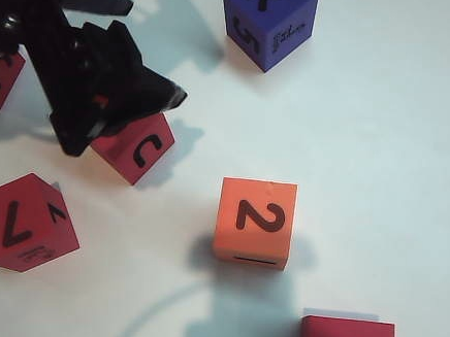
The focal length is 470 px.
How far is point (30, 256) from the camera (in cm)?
34.6
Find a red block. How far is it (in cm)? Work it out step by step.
Location: (24, 228)
Edges: (6, 184), (39, 264)
Span in pixels = √((39 − 6)² + (264 − 184)²) = 87 px
True span ≈ 6.6 cm
Depth = focal length × true span / span in pixels = 470 × 6.6 / 87 = 35.7 cm
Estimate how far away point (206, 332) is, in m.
0.346
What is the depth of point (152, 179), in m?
0.379
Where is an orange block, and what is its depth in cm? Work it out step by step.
Location: (256, 209)
Edges: (218, 216), (291, 227)
Span in pixels = √((291 − 218)² + (227 − 216)²) = 74 px
True span ≈ 4.9 cm
Depth = focal length × true span / span in pixels = 470 × 4.9 / 74 = 31.1 cm
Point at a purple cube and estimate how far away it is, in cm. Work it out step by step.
Location: (269, 21)
Edges: (226, 28), (312, 28)
Span in pixels = 312 − 226 = 86 px
True span ≈ 6.8 cm
Depth = focal length × true span / span in pixels = 470 × 6.8 / 86 = 37.2 cm
